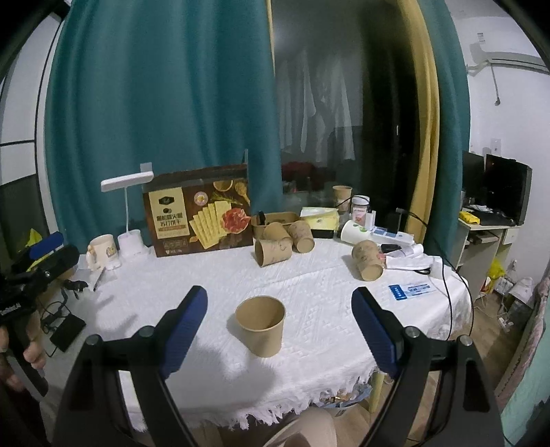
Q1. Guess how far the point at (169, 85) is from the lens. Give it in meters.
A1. 0.516 m

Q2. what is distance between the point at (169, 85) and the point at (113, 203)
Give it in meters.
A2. 0.463 m

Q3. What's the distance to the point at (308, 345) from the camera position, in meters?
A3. 0.322 m

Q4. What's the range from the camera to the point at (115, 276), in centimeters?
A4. 49.8 cm

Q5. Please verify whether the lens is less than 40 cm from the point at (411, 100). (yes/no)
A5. No

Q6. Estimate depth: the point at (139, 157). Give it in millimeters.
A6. 586 mm

